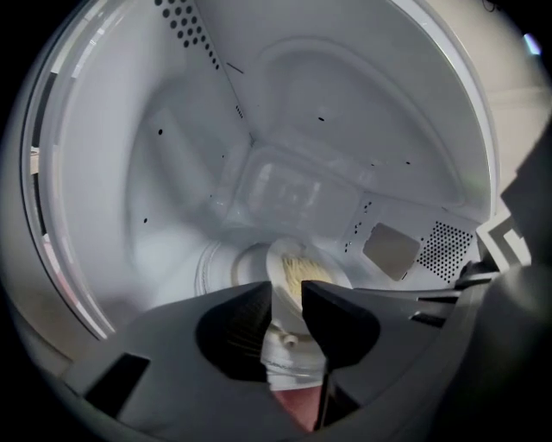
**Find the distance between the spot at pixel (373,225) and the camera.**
23.2 centimeters.

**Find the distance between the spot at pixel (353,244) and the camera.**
27.3 centimeters.

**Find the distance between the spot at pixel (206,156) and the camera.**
12.9 centimeters.

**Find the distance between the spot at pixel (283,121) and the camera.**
14.2 centimeters.

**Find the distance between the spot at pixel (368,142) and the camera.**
12.3 centimeters.

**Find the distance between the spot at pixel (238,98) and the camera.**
9.2 centimeters.

